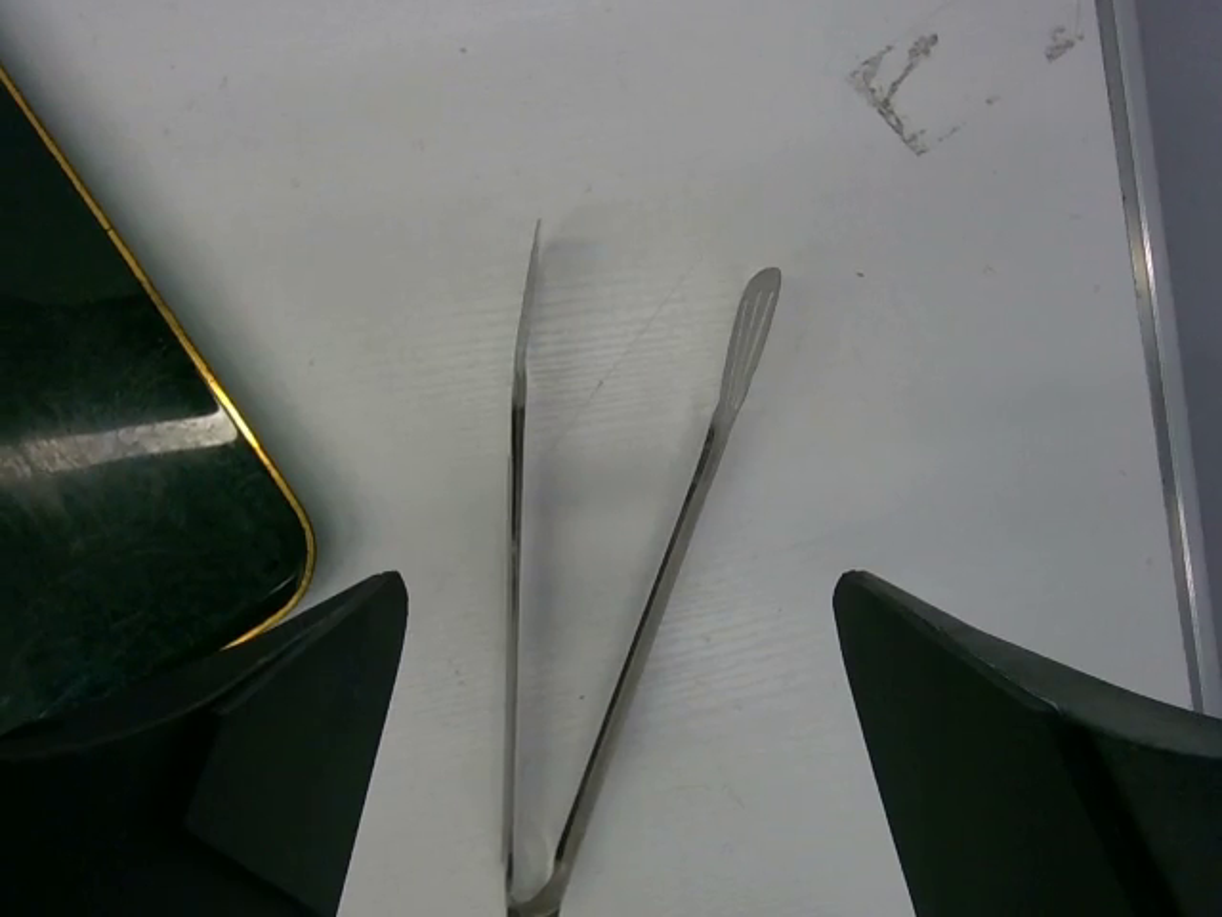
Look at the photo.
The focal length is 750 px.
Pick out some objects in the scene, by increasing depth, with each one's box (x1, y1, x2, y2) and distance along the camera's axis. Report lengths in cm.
dark green tray: [0, 69, 315, 734], 28.5 cm
metal tweezers: [502, 224, 781, 917], 30.1 cm

